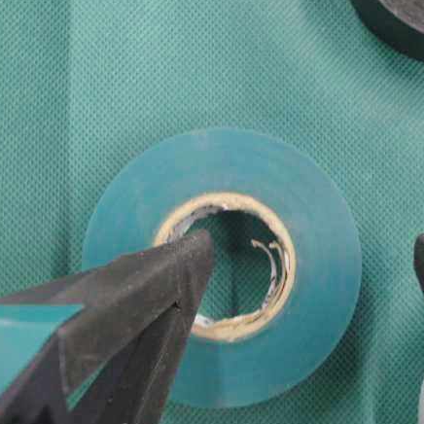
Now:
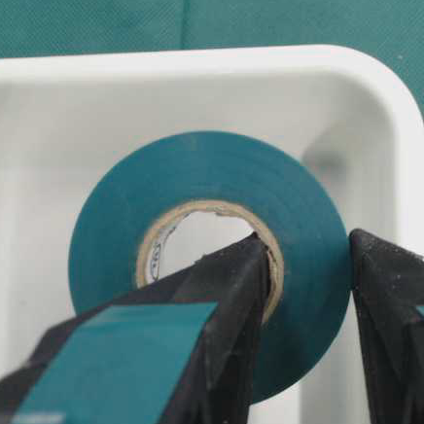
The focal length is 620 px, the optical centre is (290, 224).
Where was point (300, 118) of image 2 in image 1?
out of view
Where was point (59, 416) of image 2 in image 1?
moved
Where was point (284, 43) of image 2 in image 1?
out of view
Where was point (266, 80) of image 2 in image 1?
out of view
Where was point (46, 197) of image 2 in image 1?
out of view
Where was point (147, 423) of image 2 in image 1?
on the gripper
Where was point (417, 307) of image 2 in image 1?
on the gripper
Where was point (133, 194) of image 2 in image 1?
moved
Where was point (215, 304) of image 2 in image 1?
on the gripper
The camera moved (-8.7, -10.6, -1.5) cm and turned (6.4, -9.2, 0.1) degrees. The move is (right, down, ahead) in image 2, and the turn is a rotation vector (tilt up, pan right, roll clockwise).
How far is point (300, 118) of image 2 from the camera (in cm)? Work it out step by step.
Match in image 1: out of view, so can't triangulate
Depth ≈ 20.5 cm
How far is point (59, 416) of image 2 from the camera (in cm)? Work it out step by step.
Match in image 1: it moved, so can't triangulate
Depth ≈ 8.9 cm
